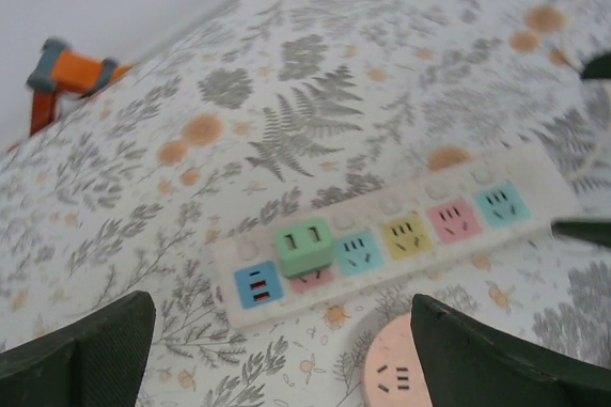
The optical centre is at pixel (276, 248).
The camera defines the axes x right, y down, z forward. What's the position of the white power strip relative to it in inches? (8.6, -2.3, 13.7)
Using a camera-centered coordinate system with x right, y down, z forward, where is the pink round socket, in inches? (3.6, 3.8, 11.9)
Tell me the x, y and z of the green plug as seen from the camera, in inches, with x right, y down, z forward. (0.8, 0.0, 11.7)
